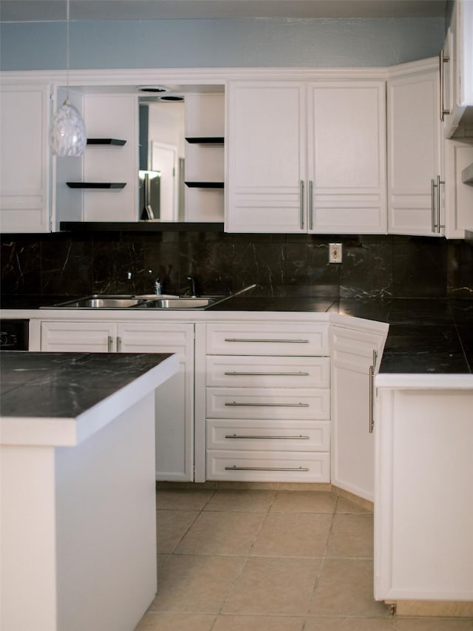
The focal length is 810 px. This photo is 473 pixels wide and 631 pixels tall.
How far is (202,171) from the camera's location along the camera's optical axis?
4.69 m

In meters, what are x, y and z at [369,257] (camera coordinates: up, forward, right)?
(0.34, 4.70, 0.77)

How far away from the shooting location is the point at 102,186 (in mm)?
4684

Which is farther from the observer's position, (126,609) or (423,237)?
(423,237)

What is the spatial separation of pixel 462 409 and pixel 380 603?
762mm

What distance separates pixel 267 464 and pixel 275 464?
0.13 ft

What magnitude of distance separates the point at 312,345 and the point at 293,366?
5.4 inches

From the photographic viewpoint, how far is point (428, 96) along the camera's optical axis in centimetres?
413

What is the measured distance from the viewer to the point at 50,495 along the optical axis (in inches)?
75.5

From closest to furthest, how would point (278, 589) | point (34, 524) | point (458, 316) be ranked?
1. point (34, 524)
2. point (278, 589)
3. point (458, 316)

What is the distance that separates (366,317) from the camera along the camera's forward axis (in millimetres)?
3754

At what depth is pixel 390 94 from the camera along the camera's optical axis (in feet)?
14.1

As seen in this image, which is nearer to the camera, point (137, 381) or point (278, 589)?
point (137, 381)

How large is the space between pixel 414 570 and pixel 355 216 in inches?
88.1

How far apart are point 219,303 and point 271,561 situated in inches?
60.4

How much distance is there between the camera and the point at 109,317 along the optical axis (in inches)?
162

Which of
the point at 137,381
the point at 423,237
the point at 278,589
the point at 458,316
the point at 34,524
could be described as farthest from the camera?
the point at 423,237

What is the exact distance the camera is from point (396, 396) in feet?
8.45

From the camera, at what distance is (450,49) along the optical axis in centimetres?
359

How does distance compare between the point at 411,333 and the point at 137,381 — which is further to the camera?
the point at 411,333

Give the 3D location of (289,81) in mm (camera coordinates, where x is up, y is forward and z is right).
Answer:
(1256, 4359, 283)

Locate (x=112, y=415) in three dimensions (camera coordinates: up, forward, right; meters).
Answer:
(-0.26, 2.10, -0.32)

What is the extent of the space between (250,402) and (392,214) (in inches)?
49.9
